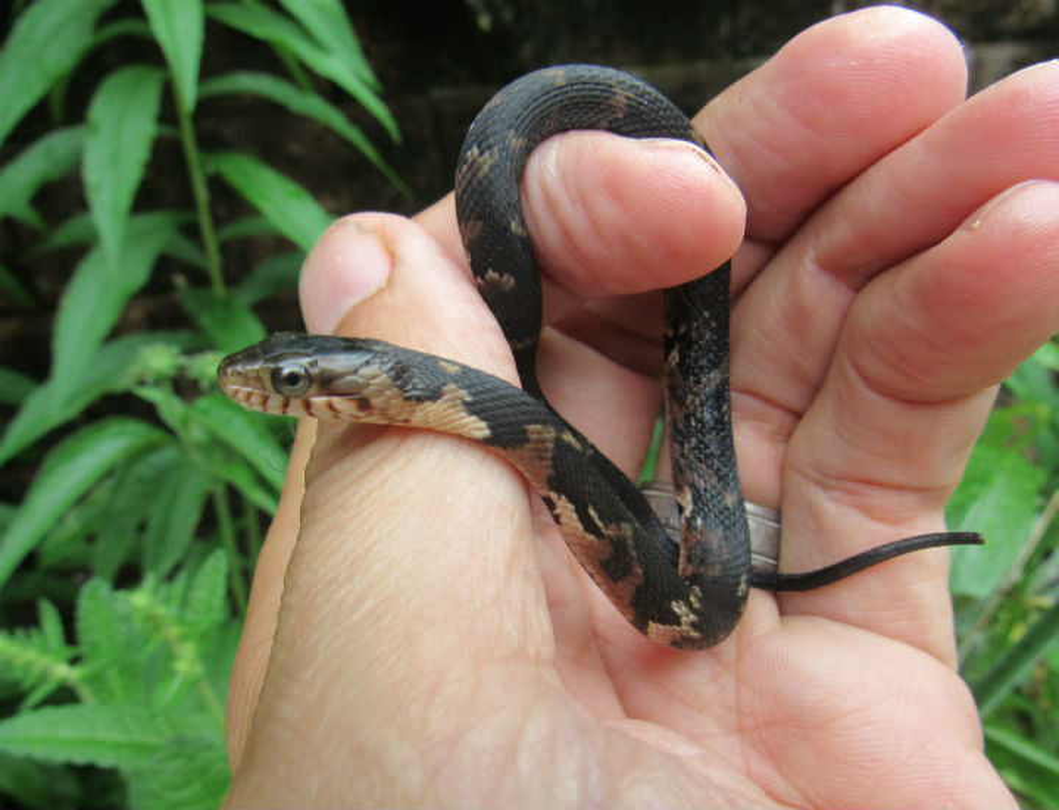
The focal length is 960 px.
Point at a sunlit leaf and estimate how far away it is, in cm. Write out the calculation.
Position in the image: (119, 150)
Opposite edges: (111, 272), (133, 65)
Span in pixels = √((133 - 111)² + (272 - 65)²) = 208 px
Actual span ≈ 6.0 cm
Distance = focal length · actual span / span in pixels = 960 · 6.0 / 208 = 27.7 cm
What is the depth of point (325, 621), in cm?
19.7
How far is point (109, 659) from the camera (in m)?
0.282
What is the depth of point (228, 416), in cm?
28.6
